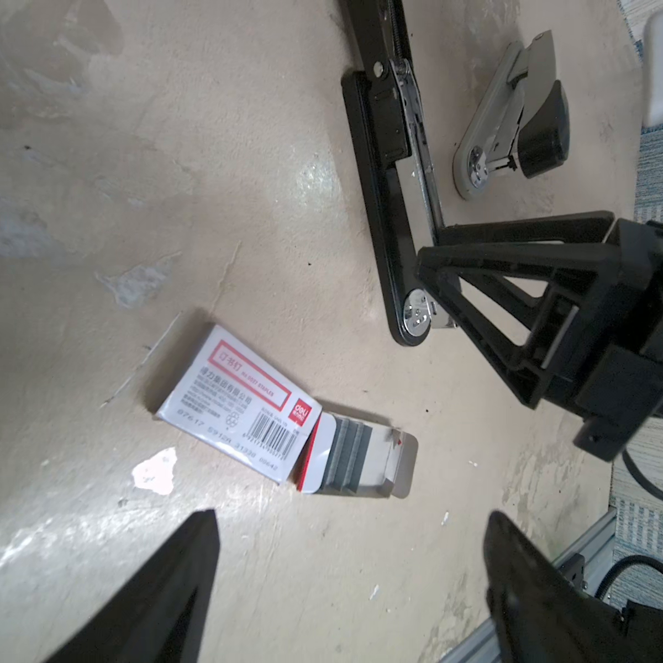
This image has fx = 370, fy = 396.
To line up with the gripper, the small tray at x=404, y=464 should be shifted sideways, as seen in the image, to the left.
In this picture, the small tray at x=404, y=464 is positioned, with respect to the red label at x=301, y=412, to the right.
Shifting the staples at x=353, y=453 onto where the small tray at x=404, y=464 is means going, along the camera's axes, 3.3 centimetres to the right, 1.5 centimetres down and 2.5 centimetres forward.
